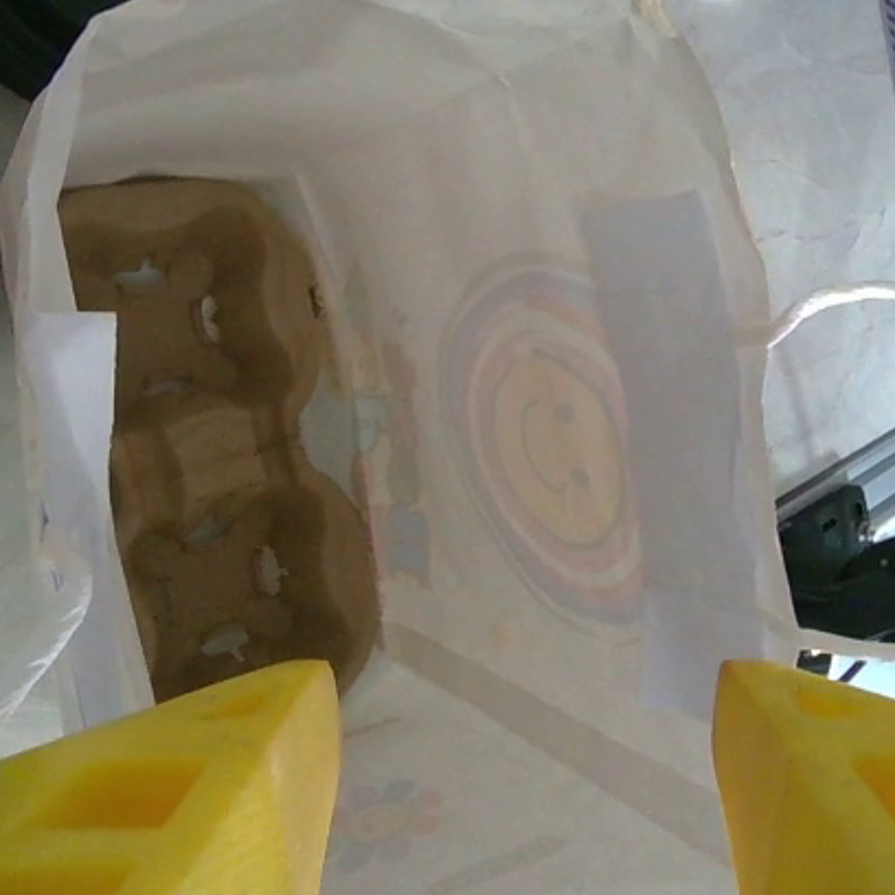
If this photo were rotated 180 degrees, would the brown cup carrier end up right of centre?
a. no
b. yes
b

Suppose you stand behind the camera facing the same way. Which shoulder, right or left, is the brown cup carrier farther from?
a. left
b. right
b

